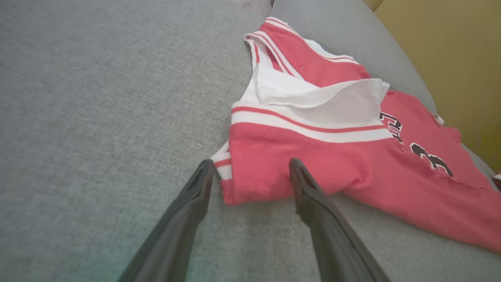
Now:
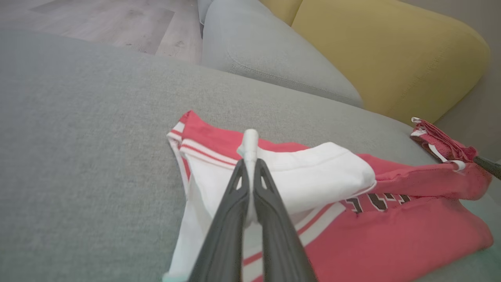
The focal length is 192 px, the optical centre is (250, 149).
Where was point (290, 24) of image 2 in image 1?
[374, 9]
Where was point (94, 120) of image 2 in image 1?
[167, 54]
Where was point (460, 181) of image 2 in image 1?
out of view
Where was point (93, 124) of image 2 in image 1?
[165, 59]
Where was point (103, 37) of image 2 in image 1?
out of view
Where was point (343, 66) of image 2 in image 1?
[424, 73]
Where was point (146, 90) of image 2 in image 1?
[227, 36]
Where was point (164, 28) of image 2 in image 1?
out of view
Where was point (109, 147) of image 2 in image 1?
[179, 91]
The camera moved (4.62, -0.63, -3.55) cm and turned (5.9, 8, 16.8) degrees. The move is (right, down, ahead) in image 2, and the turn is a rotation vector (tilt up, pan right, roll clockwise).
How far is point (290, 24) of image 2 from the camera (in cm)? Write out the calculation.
Same point in image 1: (374, 9)
Lens distortion: too large to triangulate
Depth ~ 145.9 cm
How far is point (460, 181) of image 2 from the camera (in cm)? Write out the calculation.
Same point in image 1: out of view, so can't triangulate
Depth ~ 23.7 cm
